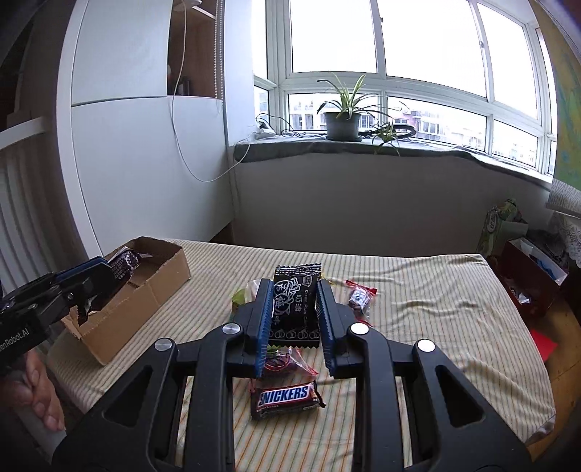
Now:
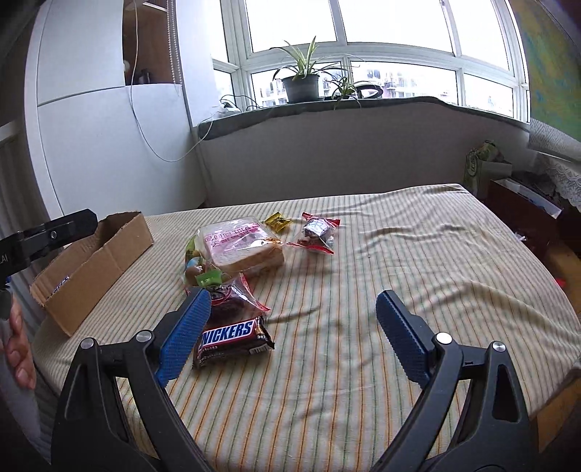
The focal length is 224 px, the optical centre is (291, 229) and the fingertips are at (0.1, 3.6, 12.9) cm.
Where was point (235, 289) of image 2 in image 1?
[292, 357]
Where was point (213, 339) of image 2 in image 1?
[274, 399]
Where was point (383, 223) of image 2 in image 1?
[412, 295]
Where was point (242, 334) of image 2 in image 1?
[300, 396]
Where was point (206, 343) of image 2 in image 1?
[267, 402]
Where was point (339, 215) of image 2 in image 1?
[375, 281]
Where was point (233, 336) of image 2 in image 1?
[292, 398]
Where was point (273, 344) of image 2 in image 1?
[324, 404]
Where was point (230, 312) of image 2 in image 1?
[283, 374]
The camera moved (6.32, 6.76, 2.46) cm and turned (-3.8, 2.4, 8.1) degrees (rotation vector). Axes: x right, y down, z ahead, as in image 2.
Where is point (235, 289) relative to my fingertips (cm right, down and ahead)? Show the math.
Match in image 1: (292, 357)
Lens distortion: too large to triangulate
Depth ≈ 20.0 cm
Right of the camera ≈ -5.3 cm
Down from the camera ≈ 5.6 cm
From the fingertips = (right, down, depth) − fingertips = (-5.3, 5.6, 20.0) − (0.1, 3.6, 12.9) = (-5.4, 2.0, 7.1) cm
Would closing now pinch that exact spot? no
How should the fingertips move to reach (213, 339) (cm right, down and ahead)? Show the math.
Match in image 1: (274, 399)
Lens distortion: too large to triangulate
Depth ≈ 16.0 cm
Right of the camera ≈ -6.4 cm
Down from the camera ≈ 9.1 cm
From the fingertips = (right, down, depth) − fingertips = (-6.4, 9.1, 16.0) − (0.1, 3.6, 12.9) = (-6.5, 5.5, 3.1) cm
Would closing now pinch that exact spot? no
